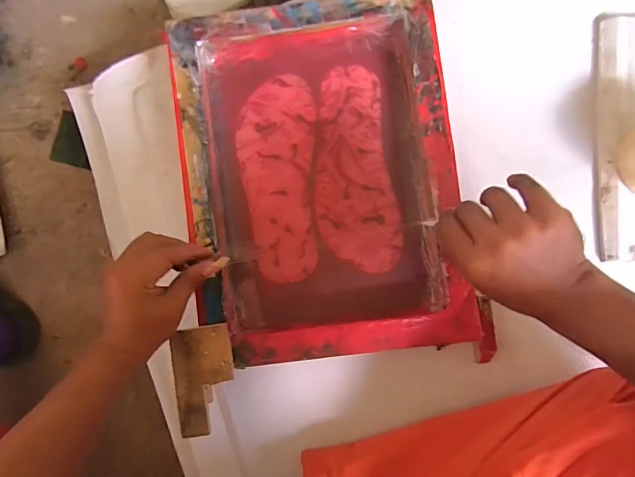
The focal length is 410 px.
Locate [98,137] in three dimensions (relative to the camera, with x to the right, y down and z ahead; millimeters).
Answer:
(-288, -132, 544)

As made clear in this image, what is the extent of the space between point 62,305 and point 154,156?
10.32 inches

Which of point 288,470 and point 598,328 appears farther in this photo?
point 288,470

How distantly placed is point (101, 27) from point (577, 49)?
2.084 ft

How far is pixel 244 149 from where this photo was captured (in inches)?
20.24

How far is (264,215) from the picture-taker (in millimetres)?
501

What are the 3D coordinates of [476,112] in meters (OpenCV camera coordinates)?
(0.191, -0.151, 0.513)

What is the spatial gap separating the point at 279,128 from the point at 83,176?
297mm

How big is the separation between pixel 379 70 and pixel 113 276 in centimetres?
38.1

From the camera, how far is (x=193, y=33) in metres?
0.483

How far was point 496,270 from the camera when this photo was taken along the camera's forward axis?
0.327 m

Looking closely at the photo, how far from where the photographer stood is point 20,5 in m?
0.617

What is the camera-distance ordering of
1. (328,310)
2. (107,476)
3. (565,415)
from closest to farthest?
(565,415) < (328,310) < (107,476)

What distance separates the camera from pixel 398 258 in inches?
19.54

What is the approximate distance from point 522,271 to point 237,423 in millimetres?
367

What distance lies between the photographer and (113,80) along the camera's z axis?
0.535 m

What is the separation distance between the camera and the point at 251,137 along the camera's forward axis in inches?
20.28

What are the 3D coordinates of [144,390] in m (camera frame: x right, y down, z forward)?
(-0.239, 0.209, 0.554)

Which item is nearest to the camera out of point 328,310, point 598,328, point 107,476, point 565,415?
point 598,328

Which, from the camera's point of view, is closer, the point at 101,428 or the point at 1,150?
the point at 101,428

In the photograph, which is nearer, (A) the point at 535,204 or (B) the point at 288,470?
(A) the point at 535,204

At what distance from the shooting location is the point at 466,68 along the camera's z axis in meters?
0.524

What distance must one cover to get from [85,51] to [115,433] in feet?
1.801
